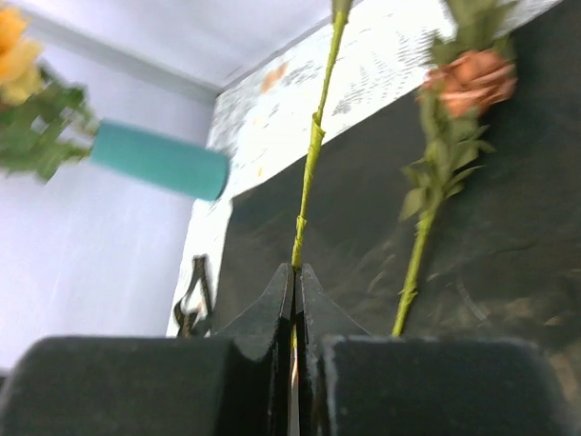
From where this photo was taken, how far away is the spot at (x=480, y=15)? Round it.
25 cm
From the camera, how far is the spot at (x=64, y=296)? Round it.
74 cm
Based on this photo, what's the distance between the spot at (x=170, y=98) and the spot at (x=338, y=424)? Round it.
90 cm
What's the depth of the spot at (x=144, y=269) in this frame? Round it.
82 cm
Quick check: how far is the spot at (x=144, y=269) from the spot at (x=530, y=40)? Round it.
78 cm
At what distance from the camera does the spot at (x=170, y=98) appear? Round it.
84 cm
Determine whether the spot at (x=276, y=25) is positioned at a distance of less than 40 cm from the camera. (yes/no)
no
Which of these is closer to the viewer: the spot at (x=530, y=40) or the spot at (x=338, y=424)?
the spot at (x=338, y=424)
